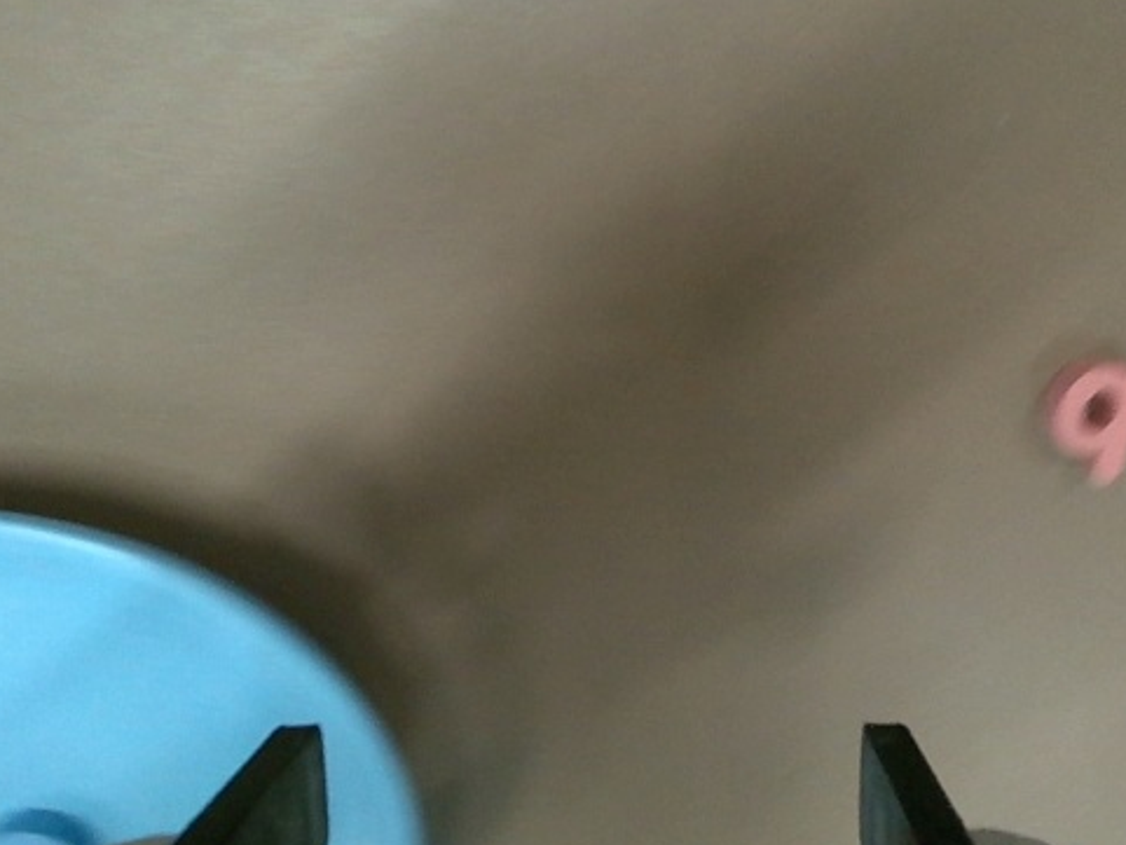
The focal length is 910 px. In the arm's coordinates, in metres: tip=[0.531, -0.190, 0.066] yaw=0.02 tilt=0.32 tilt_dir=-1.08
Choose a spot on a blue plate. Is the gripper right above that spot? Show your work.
Blue plate: at (108, 649)
Going straight down, the gripper lands at: (568, 543)
Gap right in the picture ≈ -0.110 m
Gap up in the picture ≈ -0.014 m
Picture right, in the arm's axes = (cos(yaw), sin(yaw)) = (cos(0.02), sin(0.02)) = (1.000, 0.020)
Picture up, in the arm's axes = (-sin(yaw), cos(yaw)) = (-0.020, 1.000)
Move = gap right × picture right + gap up × picture up = -0.110 × (1.000, 0.020) + (-0.014) × (-0.020, 1.000) = (-0.110, -0.016) m
Target = tip + move = (0.531, -0.190) + (-0.110, -0.016) = (0.421, -0.206) m
Distance to move = √((-0.110)² + (-0.016)²) = 0.111 m
Lined up (within 0.02 m)? 0.111 ≥ 0.02, so no
